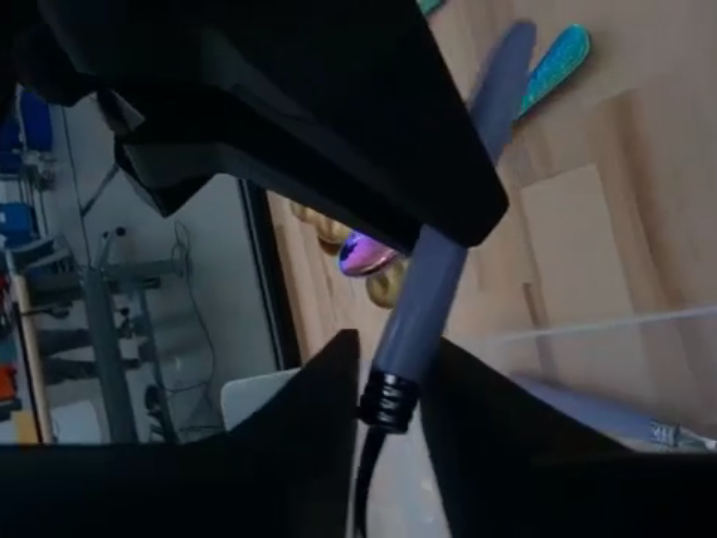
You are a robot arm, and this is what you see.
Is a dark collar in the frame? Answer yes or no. yes
